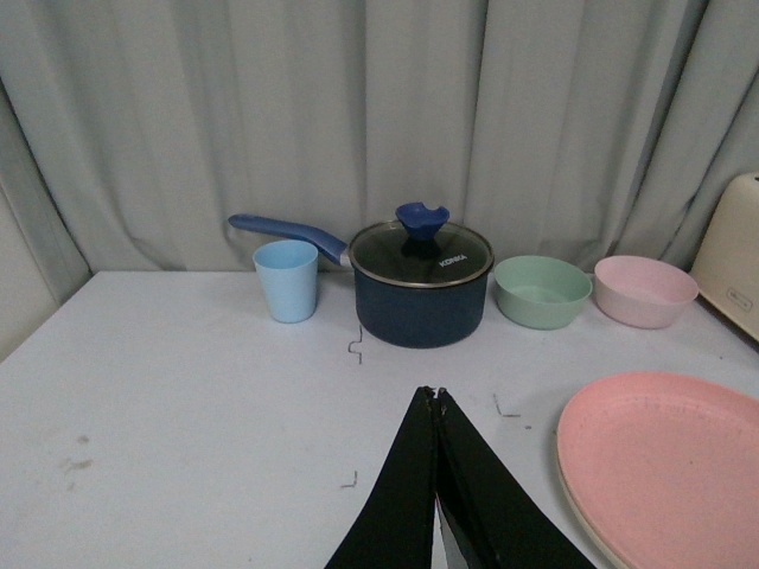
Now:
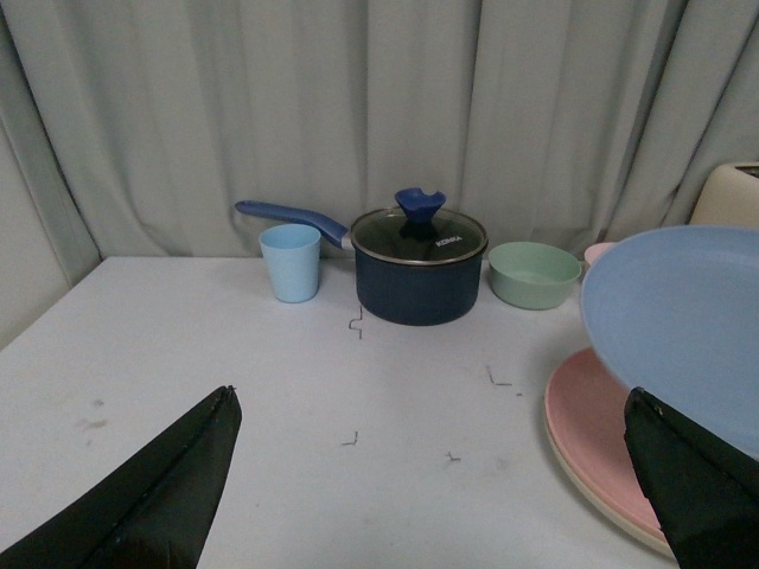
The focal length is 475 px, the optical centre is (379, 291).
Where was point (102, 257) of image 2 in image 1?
[92, 272]
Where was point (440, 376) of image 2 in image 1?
hidden
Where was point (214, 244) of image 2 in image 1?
[207, 259]
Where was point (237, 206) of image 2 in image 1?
[231, 221]
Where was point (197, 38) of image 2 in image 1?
[184, 46]
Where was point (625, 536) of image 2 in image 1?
out of view
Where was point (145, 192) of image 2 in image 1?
[134, 206]
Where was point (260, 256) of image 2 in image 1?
[255, 272]
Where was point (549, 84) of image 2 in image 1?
[559, 92]
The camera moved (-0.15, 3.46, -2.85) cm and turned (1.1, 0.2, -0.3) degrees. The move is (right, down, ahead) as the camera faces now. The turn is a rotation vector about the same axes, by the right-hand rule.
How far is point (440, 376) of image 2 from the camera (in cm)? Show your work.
Same point in image 1: hidden, so can't triangulate
Depth ≈ 49.5 cm
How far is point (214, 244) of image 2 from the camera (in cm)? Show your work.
Same point in image 1: (207, 259)
Lens distortion: small
With the camera's turn undone = (207, 259) rotated by (-1.1, -0.2, 0.3) degrees = (205, 267)
Parallax in y = 267 - 244 = 23 px
Pixels from centre = 267 - 291 = -24 px
Depth = (focal length * move down - pixels from centre * move ahead) / parallax = (475 * 3.46 - (-24) * (-2.85)) / 23 = (1643.5 - 68.4) / 23 = 1575.1 / 23 = 68.5 cm
